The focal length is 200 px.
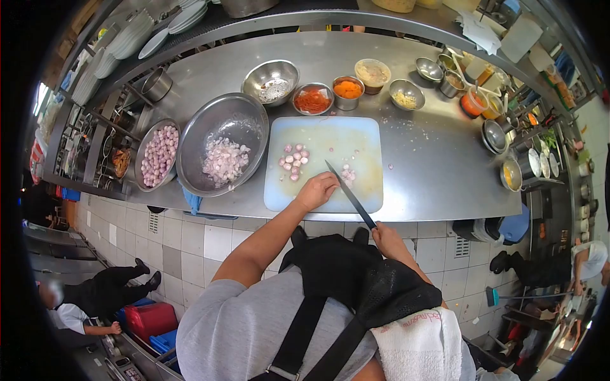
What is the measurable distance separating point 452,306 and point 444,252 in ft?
2.012

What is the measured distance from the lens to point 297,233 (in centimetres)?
140.9

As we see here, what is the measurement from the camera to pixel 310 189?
543 millimetres

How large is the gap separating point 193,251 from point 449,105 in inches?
83.43

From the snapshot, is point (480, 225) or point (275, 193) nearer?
point (275, 193)

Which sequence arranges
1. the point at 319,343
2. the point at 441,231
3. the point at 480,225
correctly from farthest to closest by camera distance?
1. the point at 441,231
2. the point at 480,225
3. the point at 319,343

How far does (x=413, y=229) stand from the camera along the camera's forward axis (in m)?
1.425

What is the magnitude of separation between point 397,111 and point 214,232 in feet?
5.206

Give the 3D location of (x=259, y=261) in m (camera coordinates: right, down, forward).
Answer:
(-0.143, 0.168, 0.404)

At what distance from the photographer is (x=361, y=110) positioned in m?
0.722

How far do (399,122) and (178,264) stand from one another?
203.8 cm

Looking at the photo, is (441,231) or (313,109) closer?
(313,109)

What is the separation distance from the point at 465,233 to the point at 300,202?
166.5 cm

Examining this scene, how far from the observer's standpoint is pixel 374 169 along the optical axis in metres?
0.633

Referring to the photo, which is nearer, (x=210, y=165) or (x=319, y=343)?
(x=319, y=343)

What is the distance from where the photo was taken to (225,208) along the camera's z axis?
2.108 feet

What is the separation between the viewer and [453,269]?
1351 mm

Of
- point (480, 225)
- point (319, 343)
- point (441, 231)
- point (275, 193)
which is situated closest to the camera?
point (319, 343)

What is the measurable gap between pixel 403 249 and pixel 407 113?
1.796 feet

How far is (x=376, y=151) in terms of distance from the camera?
2.121ft

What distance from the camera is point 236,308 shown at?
18.8cm

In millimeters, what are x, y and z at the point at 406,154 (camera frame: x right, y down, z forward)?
(311, -121, 674)

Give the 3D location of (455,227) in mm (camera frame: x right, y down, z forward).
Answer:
(1169, 352, 1413)
